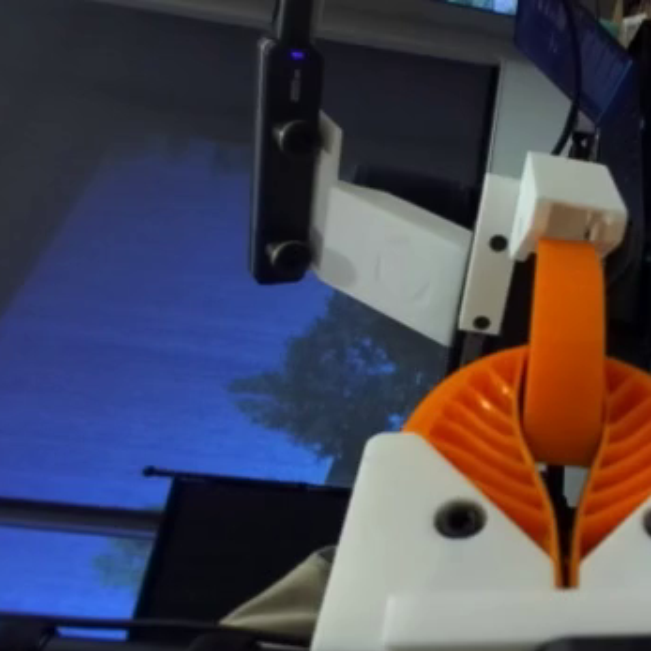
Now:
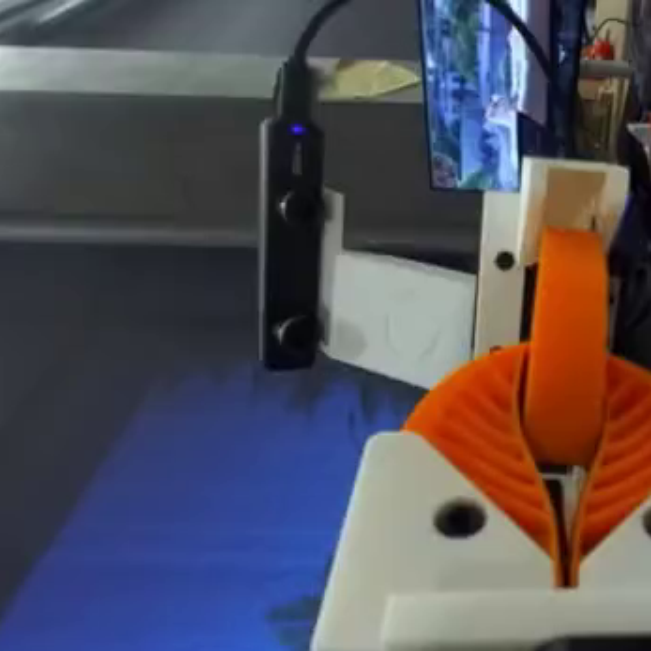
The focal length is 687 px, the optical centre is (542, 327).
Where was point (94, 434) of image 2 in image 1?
[50, 207]
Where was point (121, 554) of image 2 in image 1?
[84, 330]
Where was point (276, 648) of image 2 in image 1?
[239, 432]
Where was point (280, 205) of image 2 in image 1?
[277, 133]
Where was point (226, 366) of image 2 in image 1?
[187, 151]
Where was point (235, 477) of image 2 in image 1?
[198, 268]
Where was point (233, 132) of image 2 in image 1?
out of view
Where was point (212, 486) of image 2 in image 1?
[175, 275]
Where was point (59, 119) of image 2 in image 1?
out of view
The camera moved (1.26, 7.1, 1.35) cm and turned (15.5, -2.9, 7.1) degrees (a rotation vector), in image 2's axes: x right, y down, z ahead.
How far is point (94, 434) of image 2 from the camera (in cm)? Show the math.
Same point in image 1: (50, 207)
Lens distortion: small
Corrected for the turn = (50, 207) rotated by (-15.5, 2.9, -7.1) degrees = (101, 452)
Shift in y = 452 − 434 = 18 px
Pixels from centre = 452 − 327 = 125 px
Depth = (focal length × move down − pixels from centre × move ahead) / shift = (687 × 7.1 − 125 × 1.35) / 18 = (4877.7 − 168.75) / 18 = 4708.95 / 18 = 261.6 cm
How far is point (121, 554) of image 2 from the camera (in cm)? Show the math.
Same point in image 1: (84, 330)
Lens distortion: small
Corrected for the turn = (84, 330) rotated by (-15.5, 2.9, -7.1) degrees = (127, 574)
Shift in y = 574 − 554 = 20 px
Pixels from centre = 574 − 327 = 247 px
Depth = (focal length × move down − pixels from centre × move ahead) / shift = (687 × 7.1 − 247 × 1.35) / 20 = (4877.7 − 333.45) / 20 = 4544.25 / 20 = 227.2 cm
